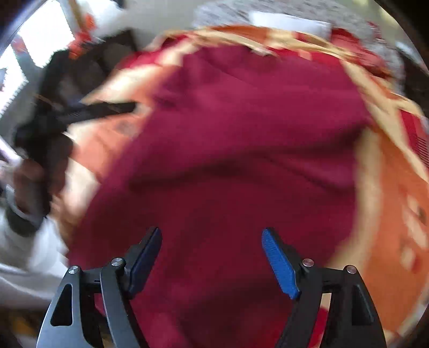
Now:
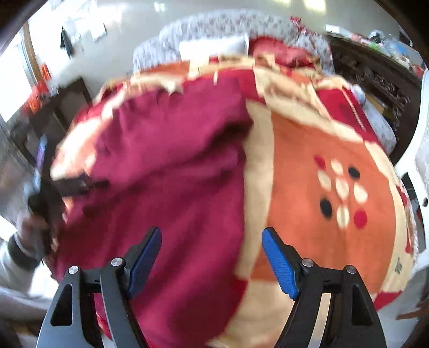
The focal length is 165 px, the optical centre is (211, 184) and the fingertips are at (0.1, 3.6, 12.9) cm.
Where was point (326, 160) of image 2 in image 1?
[408, 194]
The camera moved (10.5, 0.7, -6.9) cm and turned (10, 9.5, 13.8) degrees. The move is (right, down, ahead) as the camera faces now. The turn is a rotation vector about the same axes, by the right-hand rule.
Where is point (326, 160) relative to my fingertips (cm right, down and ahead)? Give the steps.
Same point in image 1: (408, 194)
Lens distortion: too large to triangulate
Depth ≈ 24.6 cm
Right of the camera ≈ 21.2 cm
Down from the camera ≈ -4.4 cm
Offset = (right, down, depth) - fingertips = (21.2, -4.4, 24.6) - (0.1, 3.6, 12.9) = (21.1, -8.0, 11.7) cm
If I closed now, would that point be between the fingertips? no
